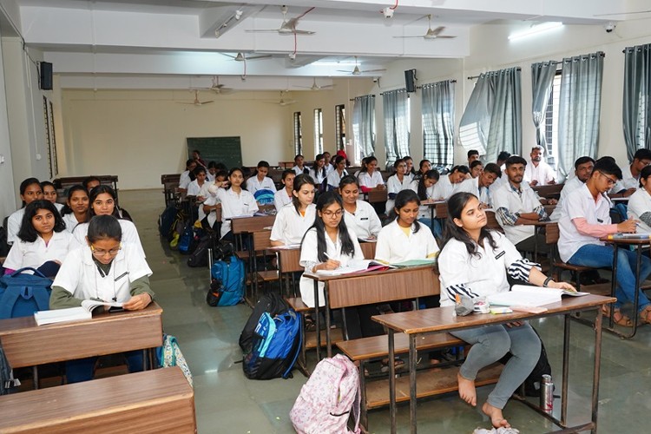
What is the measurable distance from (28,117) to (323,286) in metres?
5.68

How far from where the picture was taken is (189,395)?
6.00 feet

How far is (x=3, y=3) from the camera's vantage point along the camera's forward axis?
5879mm

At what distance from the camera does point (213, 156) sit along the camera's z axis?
64.9 ft

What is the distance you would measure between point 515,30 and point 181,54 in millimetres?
6204

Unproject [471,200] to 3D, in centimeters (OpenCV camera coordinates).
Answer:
(72, -8, 283)

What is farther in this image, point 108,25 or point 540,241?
point 108,25

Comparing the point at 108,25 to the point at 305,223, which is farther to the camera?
the point at 108,25

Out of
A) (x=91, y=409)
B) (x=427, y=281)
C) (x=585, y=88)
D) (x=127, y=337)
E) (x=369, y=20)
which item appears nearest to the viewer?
(x=91, y=409)

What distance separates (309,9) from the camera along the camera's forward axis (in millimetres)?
7715

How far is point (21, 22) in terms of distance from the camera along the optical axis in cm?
746

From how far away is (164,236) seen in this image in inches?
360

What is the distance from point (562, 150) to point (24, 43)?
7376 mm

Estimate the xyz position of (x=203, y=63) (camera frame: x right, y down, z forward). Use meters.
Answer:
(-2.39, -3.01, 11.30)

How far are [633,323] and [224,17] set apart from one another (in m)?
5.73

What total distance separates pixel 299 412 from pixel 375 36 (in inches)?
302

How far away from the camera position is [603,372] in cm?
346

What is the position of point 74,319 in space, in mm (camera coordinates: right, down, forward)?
(-1033, 423, 2365)

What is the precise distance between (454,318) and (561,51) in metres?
6.93

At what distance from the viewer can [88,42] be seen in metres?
7.80

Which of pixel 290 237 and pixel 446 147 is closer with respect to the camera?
pixel 290 237

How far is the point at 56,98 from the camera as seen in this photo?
13289 mm

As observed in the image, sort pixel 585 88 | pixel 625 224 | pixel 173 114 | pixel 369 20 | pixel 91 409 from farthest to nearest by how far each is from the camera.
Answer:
pixel 173 114
pixel 369 20
pixel 585 88
pixel 625 224
pixel 91 409
